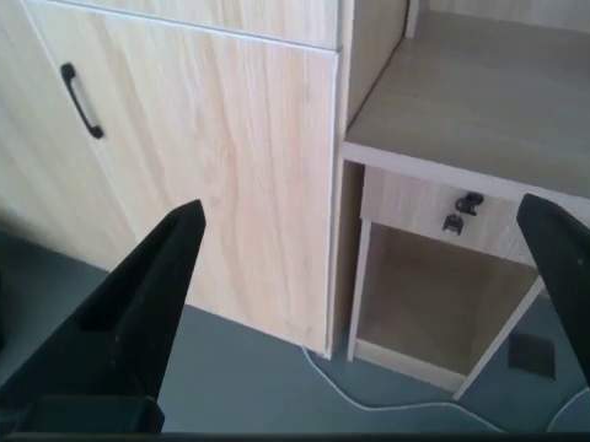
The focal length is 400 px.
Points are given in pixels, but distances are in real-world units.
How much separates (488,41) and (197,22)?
481mm

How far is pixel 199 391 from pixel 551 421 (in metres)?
0.799

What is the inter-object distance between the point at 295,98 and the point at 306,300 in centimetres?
41.1

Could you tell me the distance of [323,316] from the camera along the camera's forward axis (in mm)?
779

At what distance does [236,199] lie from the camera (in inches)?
24.93

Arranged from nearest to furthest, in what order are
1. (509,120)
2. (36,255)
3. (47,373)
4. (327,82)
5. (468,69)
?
1. (47,373)
2. (327,82)
3. (509,120)
4. (468,69)
5. (36,255)

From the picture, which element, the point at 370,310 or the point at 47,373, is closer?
the point at 47,373

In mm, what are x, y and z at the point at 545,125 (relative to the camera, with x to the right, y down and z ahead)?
(328, -125, 505)

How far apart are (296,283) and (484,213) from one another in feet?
1.174

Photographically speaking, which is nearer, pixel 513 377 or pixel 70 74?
pixel 70 74

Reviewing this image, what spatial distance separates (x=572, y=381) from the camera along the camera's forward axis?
90.5 cm

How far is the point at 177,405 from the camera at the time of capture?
2.994ft

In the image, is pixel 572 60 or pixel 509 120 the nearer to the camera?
pixel 509 120

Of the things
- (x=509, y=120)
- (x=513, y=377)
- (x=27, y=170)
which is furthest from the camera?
(x=513, y=377)

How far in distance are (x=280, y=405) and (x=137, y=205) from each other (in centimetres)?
53.3

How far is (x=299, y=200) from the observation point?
1.918ft

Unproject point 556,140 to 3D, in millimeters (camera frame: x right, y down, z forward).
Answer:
(330, -102, 486)

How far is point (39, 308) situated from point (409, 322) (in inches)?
35.92

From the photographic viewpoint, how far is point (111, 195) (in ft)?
2.504

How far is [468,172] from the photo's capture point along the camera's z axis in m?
0.452

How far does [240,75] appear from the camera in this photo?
48.0 cm

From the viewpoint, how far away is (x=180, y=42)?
482 mm

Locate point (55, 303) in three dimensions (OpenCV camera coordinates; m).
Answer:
(-0.600, 0.210, 1.055)
